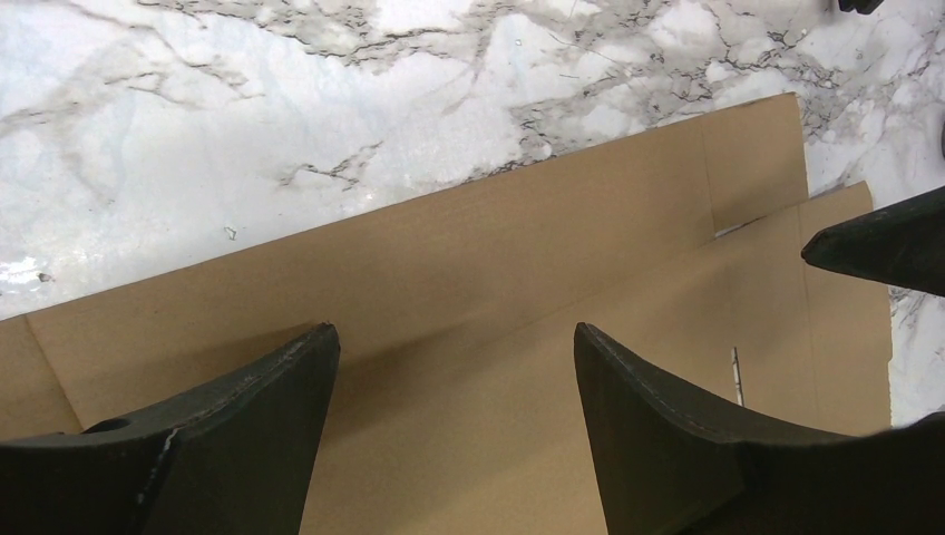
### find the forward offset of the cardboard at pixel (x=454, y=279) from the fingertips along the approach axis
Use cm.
Around 2.7 centimetres to go.

